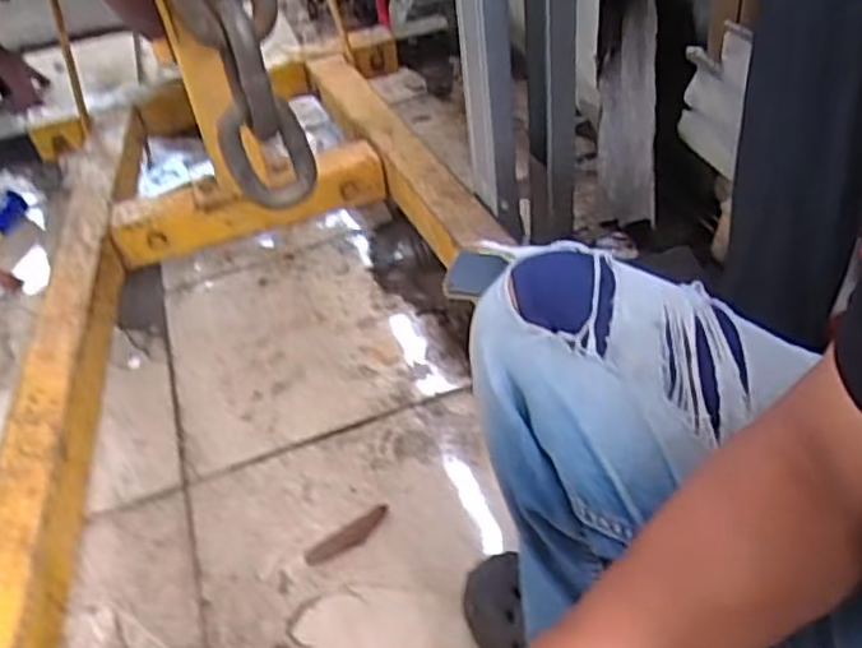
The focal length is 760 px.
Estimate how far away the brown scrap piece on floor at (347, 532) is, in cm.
89.9
